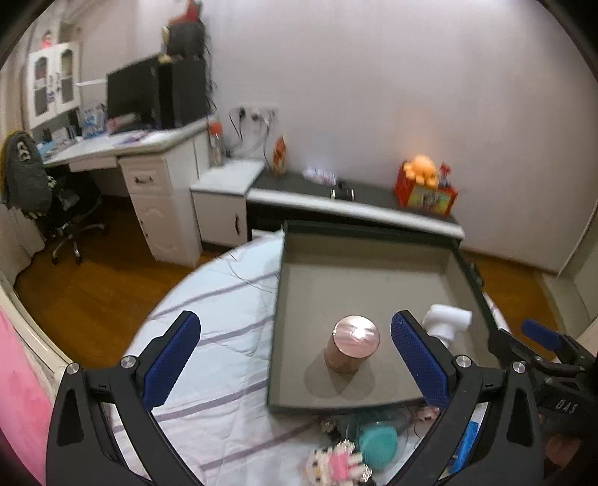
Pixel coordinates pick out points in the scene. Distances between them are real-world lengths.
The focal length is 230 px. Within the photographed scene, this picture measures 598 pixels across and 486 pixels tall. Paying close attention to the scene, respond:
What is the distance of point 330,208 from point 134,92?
133.9cm

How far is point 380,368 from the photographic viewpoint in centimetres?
21.4

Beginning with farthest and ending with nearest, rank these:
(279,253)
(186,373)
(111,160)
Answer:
1. (111,160)
2. (279,253)
3. (186,373)

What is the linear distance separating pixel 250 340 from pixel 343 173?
4.012 feet

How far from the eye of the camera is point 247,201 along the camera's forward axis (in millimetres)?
1065

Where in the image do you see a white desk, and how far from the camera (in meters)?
(123,150), 0.754 meters

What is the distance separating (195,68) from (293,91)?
0.534 m

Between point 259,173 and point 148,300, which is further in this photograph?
point 259,173

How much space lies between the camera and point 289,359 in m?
0.220

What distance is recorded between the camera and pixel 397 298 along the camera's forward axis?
0.289 metres

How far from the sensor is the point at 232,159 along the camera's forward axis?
1306 mm

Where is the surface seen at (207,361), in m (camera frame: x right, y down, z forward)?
(-0.089, 0.121, 0.207)

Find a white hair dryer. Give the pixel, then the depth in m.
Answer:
(447, 323), 0.213 m

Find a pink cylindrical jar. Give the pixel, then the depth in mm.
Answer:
(353, 350), 182 mm

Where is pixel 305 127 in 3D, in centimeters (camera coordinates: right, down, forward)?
(6.7, -64.8, 114.1)

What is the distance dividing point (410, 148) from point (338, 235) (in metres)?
1.133

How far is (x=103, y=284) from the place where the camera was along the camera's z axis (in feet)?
3.386

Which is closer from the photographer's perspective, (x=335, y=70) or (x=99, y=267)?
(x=335, y=70)

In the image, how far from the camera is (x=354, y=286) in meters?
0.301

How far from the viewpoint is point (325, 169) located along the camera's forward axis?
50.56 inches

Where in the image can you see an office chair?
[45,194]
